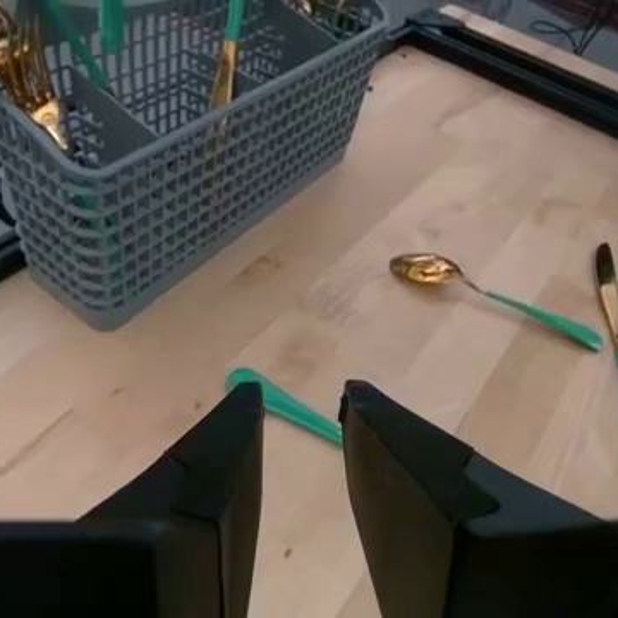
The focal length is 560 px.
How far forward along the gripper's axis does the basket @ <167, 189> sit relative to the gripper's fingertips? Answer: Around 240 millimeters to go.
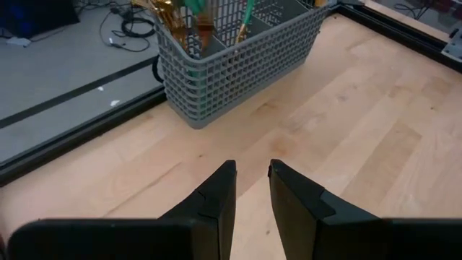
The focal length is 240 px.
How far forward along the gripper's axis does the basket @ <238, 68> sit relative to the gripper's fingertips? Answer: Around 244 millimeters to go.
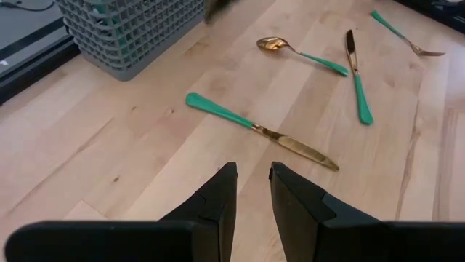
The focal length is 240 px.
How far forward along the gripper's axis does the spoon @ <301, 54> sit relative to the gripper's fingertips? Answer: Around 339 millimeters to go.
